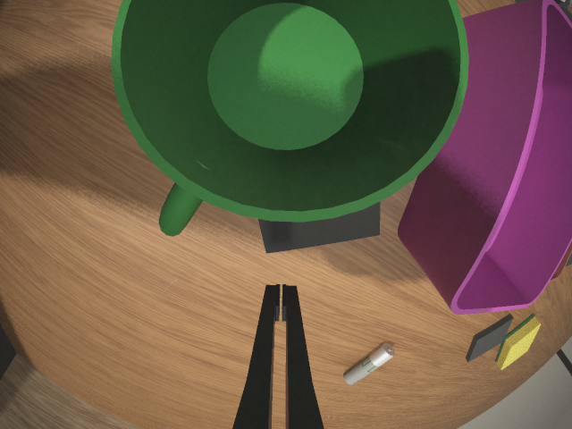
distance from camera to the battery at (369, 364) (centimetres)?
21.7 cm.
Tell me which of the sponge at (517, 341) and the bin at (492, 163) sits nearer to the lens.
The bin.
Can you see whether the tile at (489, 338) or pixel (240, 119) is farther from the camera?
The tile at (489, 338).
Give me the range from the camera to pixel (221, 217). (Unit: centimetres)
15.6 cm.
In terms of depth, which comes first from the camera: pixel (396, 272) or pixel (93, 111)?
Pixel (93, 111).
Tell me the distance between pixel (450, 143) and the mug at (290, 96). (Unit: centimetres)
9.4 cm.
